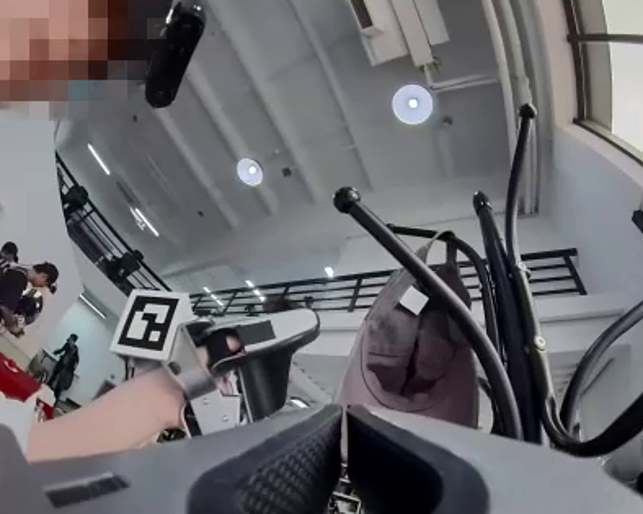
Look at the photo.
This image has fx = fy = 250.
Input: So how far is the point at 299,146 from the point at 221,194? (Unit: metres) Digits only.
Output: 2.7
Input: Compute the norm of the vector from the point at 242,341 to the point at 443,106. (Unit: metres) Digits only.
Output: 4.3
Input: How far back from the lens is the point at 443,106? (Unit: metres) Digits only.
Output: 3.2
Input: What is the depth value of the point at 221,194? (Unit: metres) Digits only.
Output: 6.3
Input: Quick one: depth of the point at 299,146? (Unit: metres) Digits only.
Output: 4.8
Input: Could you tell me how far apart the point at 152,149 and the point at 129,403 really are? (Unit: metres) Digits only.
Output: 7.6
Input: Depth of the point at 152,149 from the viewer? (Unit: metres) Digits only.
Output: 5.7
